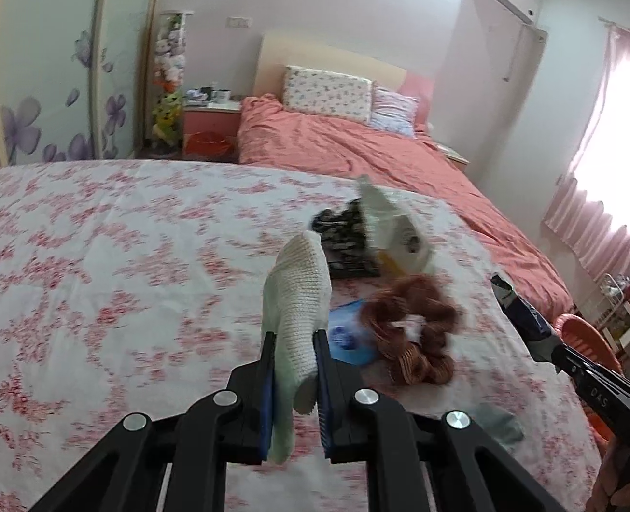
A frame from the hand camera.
The surface at (482, 217) appears at a camera distance of 52.3 inches.
Seen from the camera, the surface at (480, 267) lies at a depth of 15.8 inches.
The range from the camera to the surface at (298, 36) is 73.5 inches.
distance from the surface at (427, 207) to the surface at (145, 46) is roughly 91.2 inches
Of the surface at (427, 207) and the surface at (145, 46), the one with the larger depth is the surface at (145, 46).
The nearer to the camera, of the surface at (521, 363) and the surface at (446, 233), is the surface at (521, 363).
The surface at (521, 363) lies at a distance from the surface at (480, 267) of about 6.8 inches.
